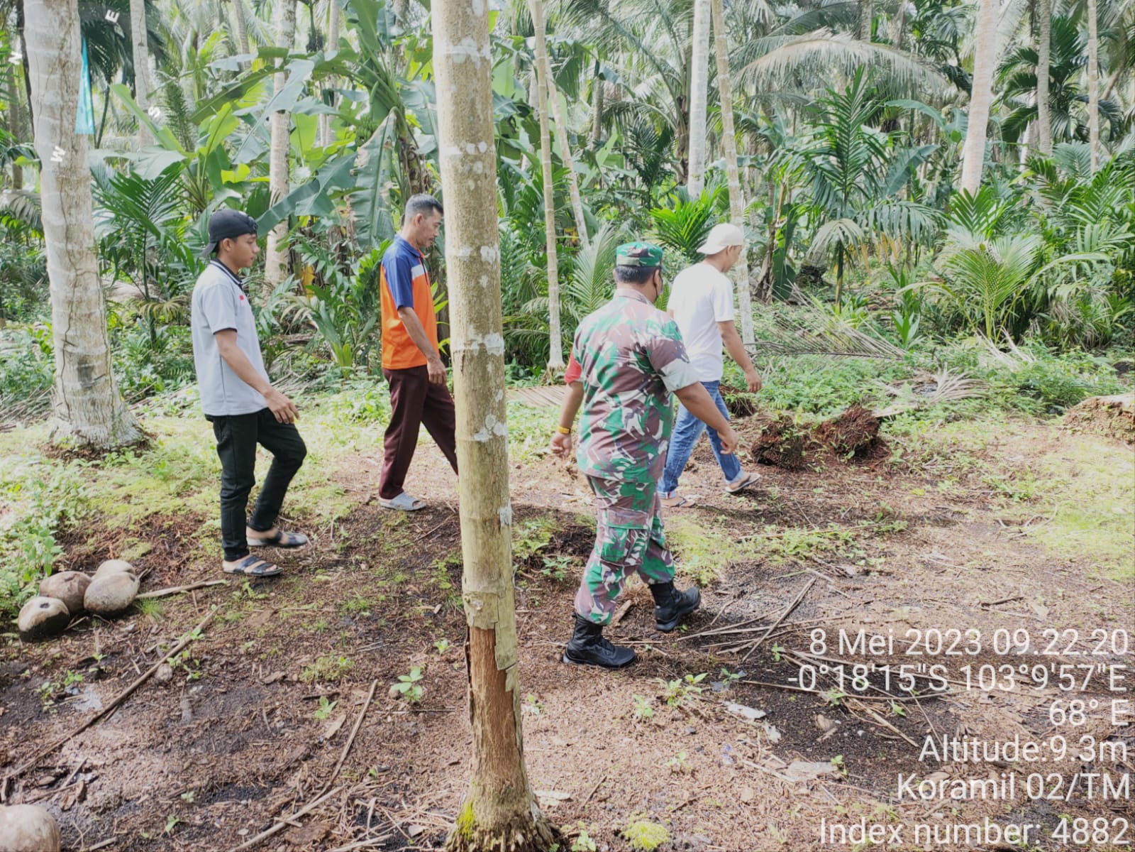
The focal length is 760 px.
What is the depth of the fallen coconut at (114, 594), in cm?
370.1
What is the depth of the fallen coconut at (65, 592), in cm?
368.2
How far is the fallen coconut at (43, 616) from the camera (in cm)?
351.2
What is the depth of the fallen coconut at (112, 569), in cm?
391.2
